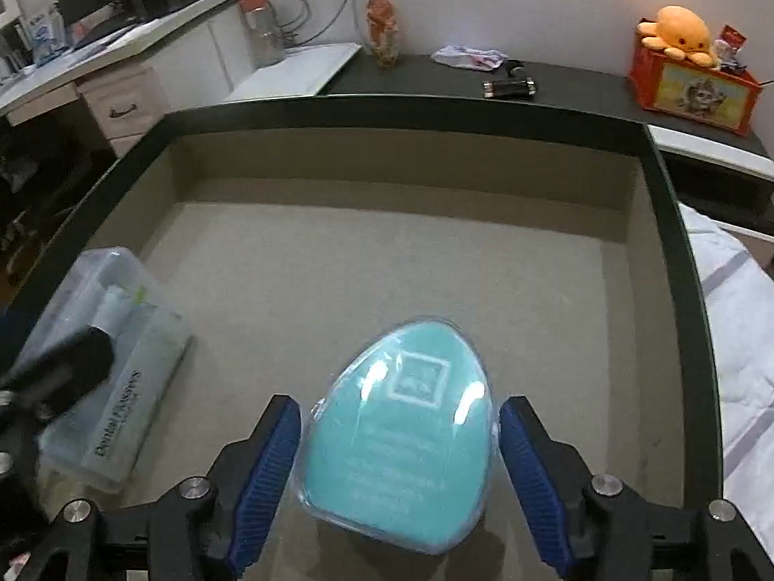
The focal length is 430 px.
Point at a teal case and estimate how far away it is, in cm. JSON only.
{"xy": [398, 447], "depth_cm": 10.7}
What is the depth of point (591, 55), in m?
0.95
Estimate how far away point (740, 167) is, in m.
0.69
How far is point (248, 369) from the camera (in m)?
0.17
